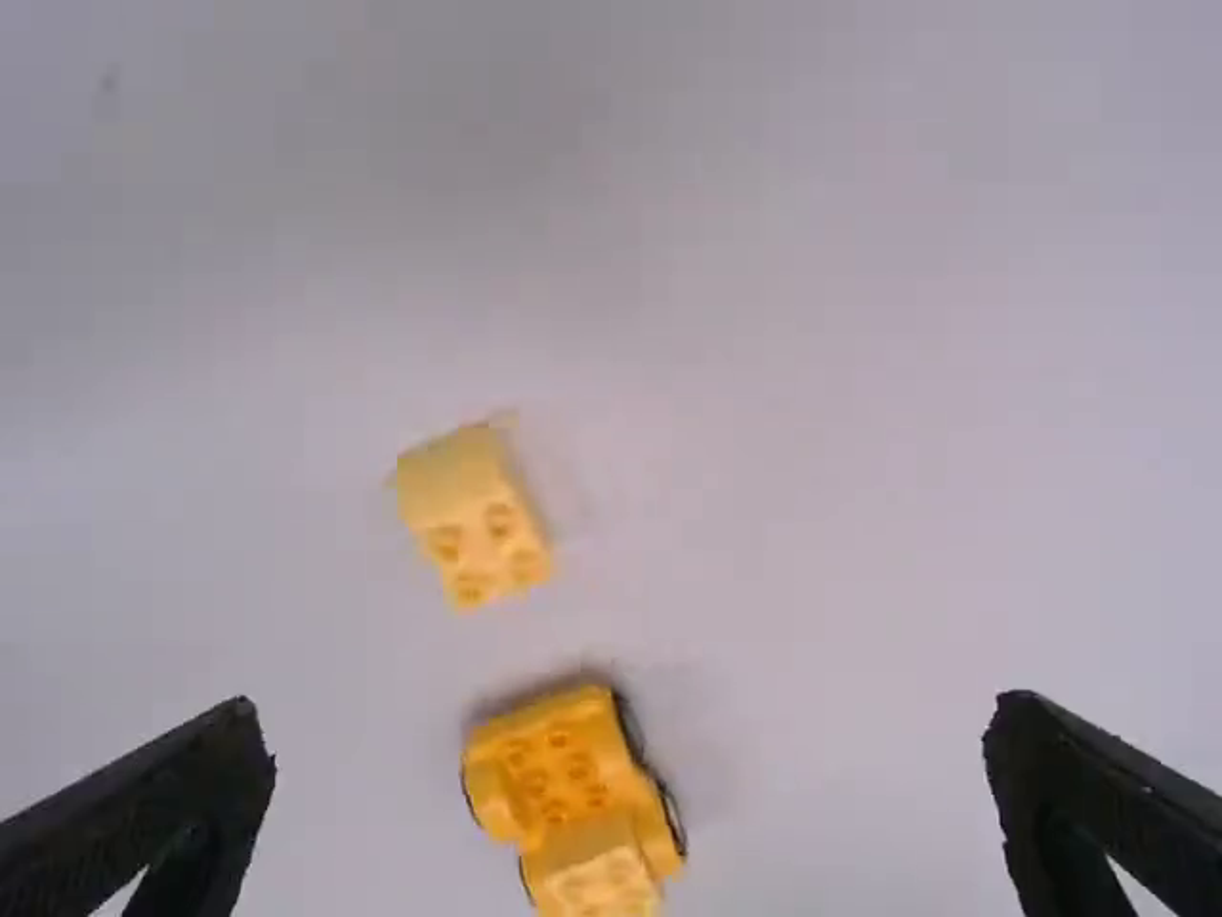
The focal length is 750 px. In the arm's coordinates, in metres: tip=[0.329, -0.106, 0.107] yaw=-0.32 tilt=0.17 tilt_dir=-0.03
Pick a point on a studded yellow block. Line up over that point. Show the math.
Studded yellow block: pixel (474, 518)
Where the gripper would land: (550, 398)
Error right in the image ~ -0.023 m
Error up in the image ~ -0.026 m
Image right, in the arm's axes = (cos(yaw), sin(yaw)) = (cos(-0.32), sin(-0.32)) = (0.949, -0.315)
Image up, in the arm's axes = (-sin(yaw), cos(yaw)) = (0.315, 0.949)
Move = error right * image right + error up * image up = -0.023 * (0.949, -0.315) + (-0.026) * (0.315, 0.949) = (-0.030, -0.017) m
Target = tip + move = (0.329, -0.106) + (-0.030, -0.017) = (0.299, -0.123) m
Distance to move = sqrt((-0.030)**2 + (-0.017)**2) = 0.034 m
Lined up already (within 0.02 m)? 0.034 >= 0.02, so no
